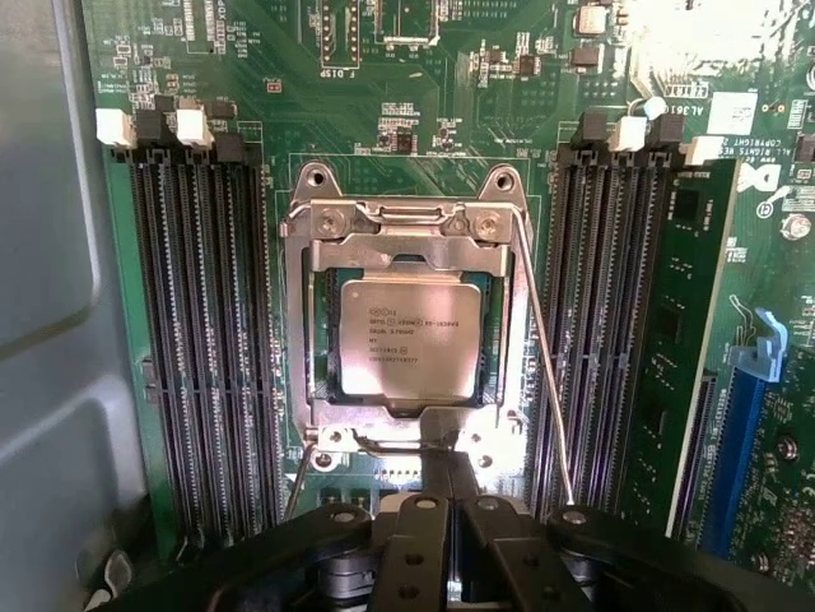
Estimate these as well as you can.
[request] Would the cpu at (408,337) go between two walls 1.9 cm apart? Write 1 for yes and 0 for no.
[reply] 0
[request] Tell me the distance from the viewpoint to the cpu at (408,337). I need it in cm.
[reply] 15.7 cm, roughly.
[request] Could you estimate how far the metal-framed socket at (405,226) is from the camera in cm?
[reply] Somewhere near 14.7 cm.
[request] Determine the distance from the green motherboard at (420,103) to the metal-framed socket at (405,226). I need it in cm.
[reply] Roughly 3.5 cm in a straight line.
